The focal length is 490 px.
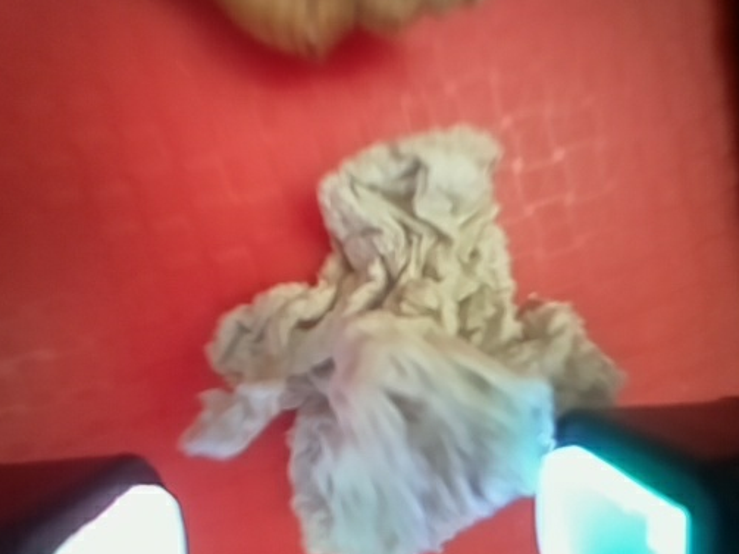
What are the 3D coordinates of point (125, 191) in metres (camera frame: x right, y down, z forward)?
(-0.040, -0.014, 0.079)

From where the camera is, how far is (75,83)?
76mm

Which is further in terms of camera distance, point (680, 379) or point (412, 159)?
point (680, 379)

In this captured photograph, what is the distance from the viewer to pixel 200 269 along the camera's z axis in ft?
0.267

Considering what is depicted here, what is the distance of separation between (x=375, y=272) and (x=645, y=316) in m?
0.059

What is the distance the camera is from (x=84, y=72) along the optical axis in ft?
0.250

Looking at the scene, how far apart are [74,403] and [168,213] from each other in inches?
1.47

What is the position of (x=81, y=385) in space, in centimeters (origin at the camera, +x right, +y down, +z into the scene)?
(-5.0, 1.9, 8.1)

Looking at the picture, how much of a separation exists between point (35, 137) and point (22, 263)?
2.1cm

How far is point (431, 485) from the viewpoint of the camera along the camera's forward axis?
0.196ft

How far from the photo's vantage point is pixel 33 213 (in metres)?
0.077

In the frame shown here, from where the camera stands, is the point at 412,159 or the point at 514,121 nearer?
the point at 412,159

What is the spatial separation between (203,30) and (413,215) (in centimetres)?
4.8

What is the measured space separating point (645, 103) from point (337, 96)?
2.22 inches

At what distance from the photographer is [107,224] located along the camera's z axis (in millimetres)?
79

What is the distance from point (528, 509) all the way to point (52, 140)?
0.109 m

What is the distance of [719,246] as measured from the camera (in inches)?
3.61

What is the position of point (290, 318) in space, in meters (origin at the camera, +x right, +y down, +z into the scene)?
(-0.011, 0.006, 0.069)

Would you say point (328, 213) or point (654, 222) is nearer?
point (328, 213)

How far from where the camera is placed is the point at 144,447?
3.28 inches

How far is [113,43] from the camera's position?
76 mm
